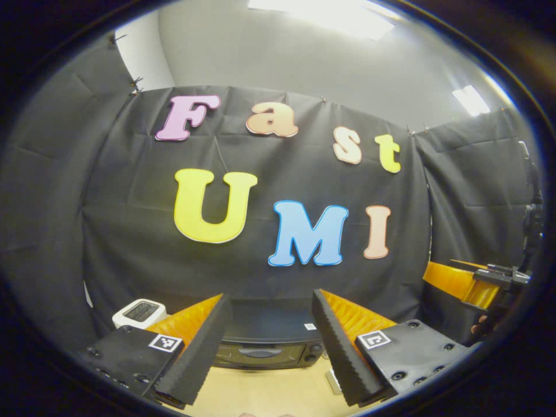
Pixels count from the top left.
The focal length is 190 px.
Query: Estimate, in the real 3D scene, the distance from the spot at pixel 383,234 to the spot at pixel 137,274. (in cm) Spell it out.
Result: one hundred eighteen centimetres
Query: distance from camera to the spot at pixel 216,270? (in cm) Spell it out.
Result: seventy-one centimetres
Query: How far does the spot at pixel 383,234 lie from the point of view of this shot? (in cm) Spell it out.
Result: seventy-nine centimetres
